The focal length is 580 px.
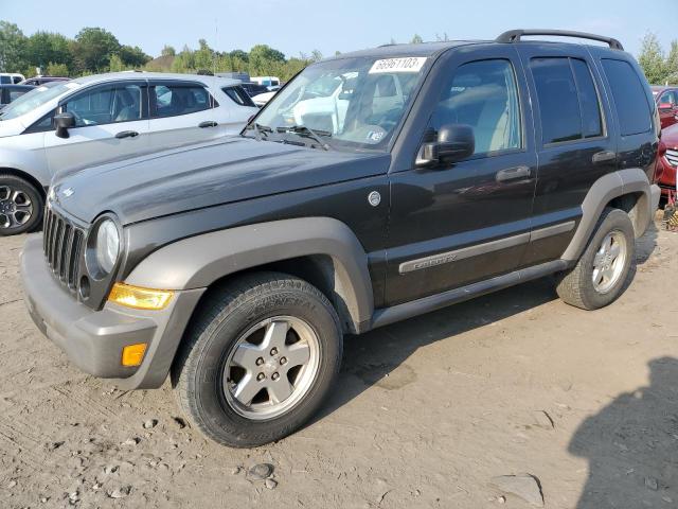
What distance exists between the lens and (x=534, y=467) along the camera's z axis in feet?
9.04

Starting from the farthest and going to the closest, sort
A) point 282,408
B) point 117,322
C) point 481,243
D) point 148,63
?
point 148,63, point 481,243, point 282,408, point 117,322

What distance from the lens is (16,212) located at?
254 inches

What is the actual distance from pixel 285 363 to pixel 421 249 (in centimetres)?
99

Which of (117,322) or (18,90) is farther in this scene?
(18,90)

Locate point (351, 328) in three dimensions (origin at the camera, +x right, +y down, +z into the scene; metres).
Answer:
(0.07, 0.40, 3.11)

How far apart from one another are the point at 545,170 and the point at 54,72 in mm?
57176

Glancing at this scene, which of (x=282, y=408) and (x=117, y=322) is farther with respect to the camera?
(x=282, y=408)

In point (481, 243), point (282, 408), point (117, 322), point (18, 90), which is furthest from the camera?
point (18, 90)

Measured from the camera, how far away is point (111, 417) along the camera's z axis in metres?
3.07

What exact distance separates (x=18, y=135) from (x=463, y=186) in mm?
5352

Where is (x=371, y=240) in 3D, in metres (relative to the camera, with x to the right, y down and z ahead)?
(0.17, -0.07, 3.02)

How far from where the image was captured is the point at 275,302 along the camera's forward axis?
8.80 feet

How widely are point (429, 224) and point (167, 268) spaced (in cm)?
148

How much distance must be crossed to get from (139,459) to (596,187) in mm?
3454

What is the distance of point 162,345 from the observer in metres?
2.47

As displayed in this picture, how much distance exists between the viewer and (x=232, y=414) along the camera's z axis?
2.71 meters

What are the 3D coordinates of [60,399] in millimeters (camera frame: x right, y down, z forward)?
(-1547, 804, 3211)

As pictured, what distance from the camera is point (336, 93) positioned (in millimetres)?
3625

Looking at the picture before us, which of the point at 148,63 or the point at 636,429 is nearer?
the point at 636,429

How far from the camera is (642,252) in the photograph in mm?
6270

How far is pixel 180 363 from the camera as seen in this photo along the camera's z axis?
103 inches

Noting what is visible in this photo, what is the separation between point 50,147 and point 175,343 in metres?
4.96
